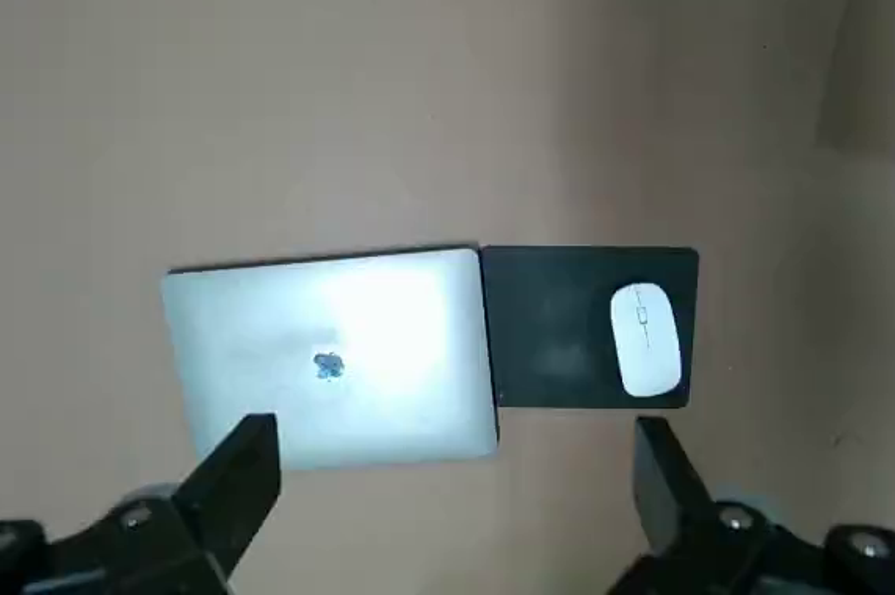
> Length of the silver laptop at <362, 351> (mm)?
It's about 300 mm long.
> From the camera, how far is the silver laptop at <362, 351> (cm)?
Looks like 58.0 cm.
